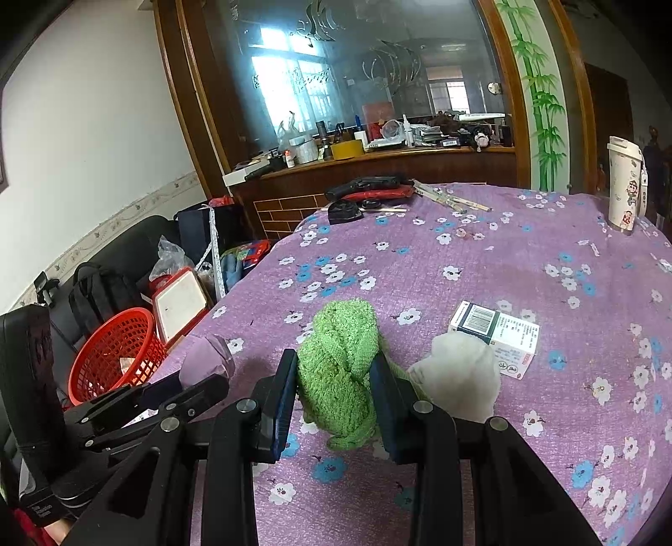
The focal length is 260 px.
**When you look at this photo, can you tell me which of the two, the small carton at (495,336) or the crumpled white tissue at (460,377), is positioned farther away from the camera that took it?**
Farther: the small carton

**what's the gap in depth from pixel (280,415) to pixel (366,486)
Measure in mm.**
It's 57 millimeters deeper.

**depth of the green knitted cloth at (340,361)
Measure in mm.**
I'd estimate 117 millimeters.

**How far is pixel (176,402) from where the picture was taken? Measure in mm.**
About 126 millimeters from the camera.

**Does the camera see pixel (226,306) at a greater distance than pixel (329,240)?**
nope

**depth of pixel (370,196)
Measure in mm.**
It's 507 millimeters away.

